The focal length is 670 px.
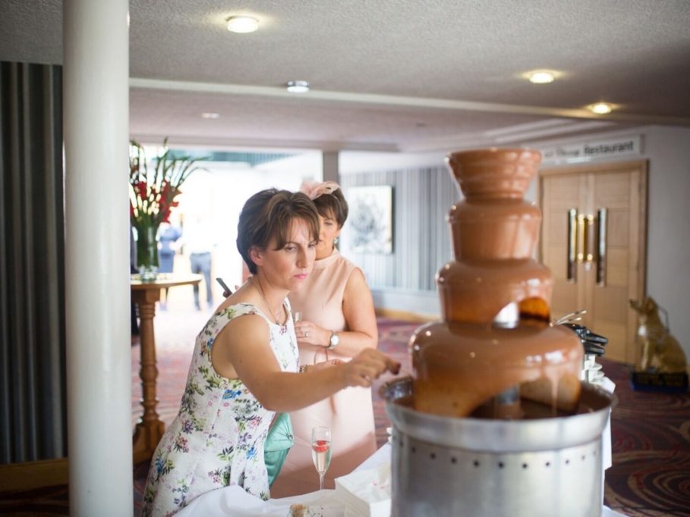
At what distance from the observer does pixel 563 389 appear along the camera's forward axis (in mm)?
1042

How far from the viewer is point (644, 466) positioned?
4.81m

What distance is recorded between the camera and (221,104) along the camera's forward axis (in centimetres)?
683

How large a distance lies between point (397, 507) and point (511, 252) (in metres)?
0.45

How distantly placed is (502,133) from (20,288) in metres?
6.90

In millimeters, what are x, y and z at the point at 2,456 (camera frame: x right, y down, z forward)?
(-2173, 1260, 4246)

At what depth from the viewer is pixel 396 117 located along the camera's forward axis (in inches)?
313

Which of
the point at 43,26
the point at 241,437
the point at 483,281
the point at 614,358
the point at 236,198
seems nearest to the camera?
the point at 483,281

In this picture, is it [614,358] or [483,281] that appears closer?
[483,281]

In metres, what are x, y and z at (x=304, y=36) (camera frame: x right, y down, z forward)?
(-0.23, -1.26, 3.81)

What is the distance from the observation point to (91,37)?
224cm

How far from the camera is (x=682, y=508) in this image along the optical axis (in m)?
4.06

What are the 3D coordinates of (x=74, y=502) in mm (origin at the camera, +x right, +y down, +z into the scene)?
(-952, 863, 2358)

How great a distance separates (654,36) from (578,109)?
2620 mm

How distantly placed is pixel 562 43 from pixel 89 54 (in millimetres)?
2821

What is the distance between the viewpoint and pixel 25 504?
159 inches

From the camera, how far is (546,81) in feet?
16.5

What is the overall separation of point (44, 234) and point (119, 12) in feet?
7.79

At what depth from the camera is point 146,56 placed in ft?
14.0

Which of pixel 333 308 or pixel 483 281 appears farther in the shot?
pixel 333 308

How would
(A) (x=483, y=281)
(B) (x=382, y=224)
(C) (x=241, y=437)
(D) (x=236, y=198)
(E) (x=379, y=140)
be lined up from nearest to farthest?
(A) (x=483, y=281) < (C) (x=241, y=437) < (E) (x=379, y=140) < (B) (x=382, y=224) < (D) (x=236, y=198)

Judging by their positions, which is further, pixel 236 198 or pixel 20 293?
pixel 236 198

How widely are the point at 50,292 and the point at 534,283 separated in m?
3.92
